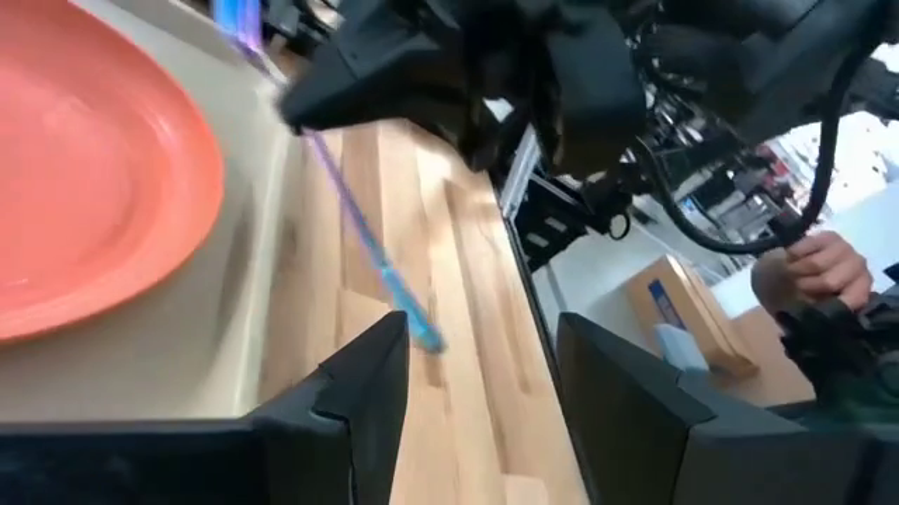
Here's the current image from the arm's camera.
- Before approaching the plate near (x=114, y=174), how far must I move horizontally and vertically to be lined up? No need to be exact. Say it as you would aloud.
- Left by twenty-one centimetres / up by one centimetre.
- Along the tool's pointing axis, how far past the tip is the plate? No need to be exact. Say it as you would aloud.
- Sixteen centimetres.
